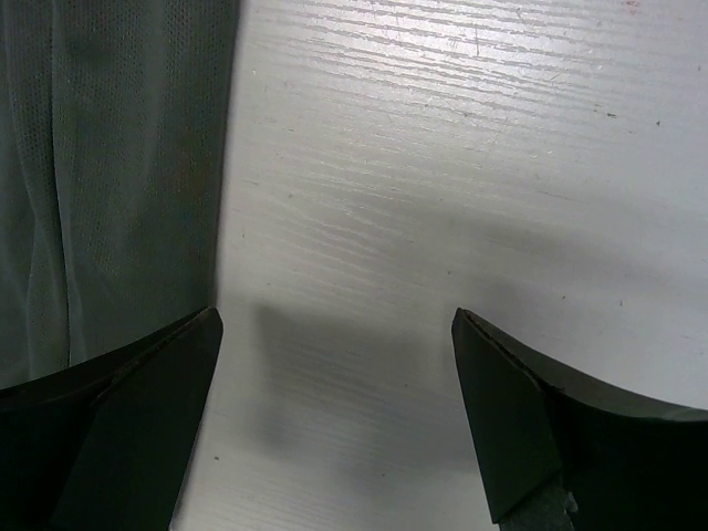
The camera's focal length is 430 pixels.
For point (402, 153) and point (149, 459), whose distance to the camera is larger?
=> Point (402, 153) sits farther back.
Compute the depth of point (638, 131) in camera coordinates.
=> Looks like 13.5 cm.
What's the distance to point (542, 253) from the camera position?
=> Depth: 15.0 cm.
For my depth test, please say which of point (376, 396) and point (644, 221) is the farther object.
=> Point (376, 396), I'd say.
